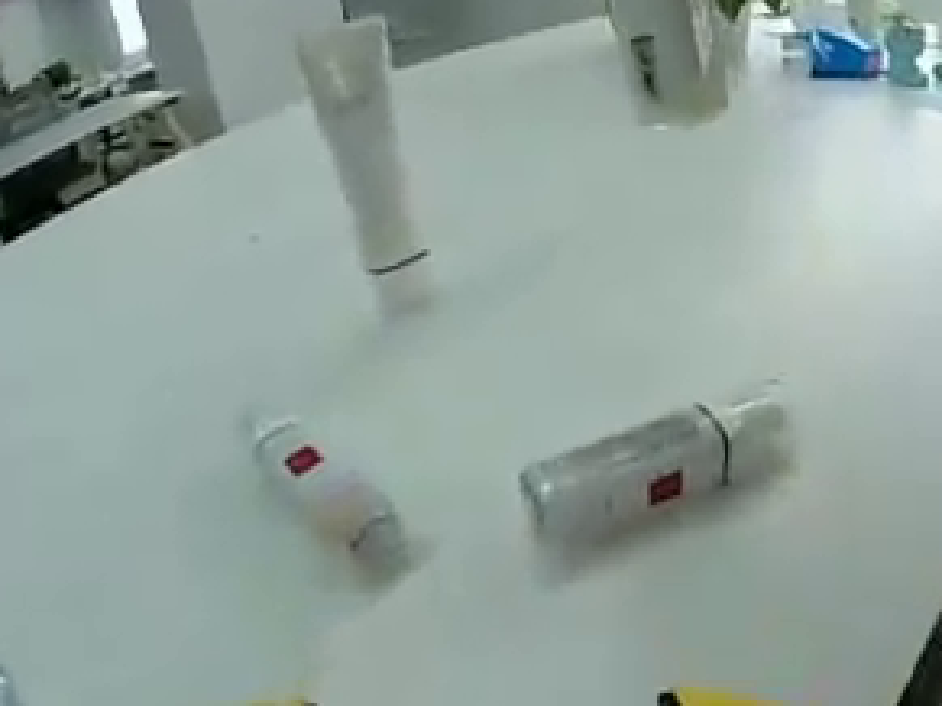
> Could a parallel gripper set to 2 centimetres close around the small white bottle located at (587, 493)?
no
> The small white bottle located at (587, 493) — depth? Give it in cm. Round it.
26 centimetres
